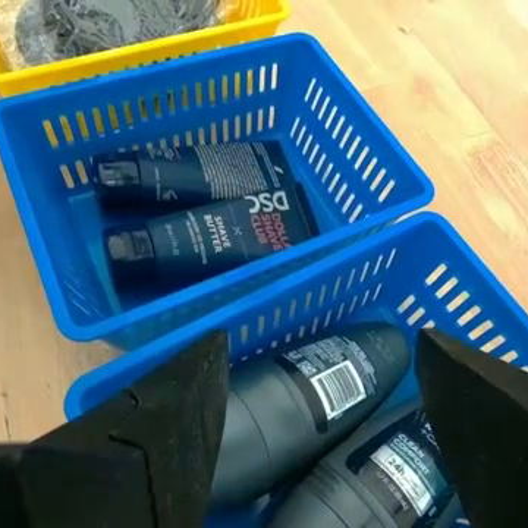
Q: Pushing it away from the image centre, which direction does the slotted yellow plastic tray located at (170, 46) go: right or left? Return JSON.
A: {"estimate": "left"}
Q: To move the slotted yellow plastic tray located at (170, 46) away from the middle of the image, do I slide it left or right? Return JSON.
A: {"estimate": "left"}
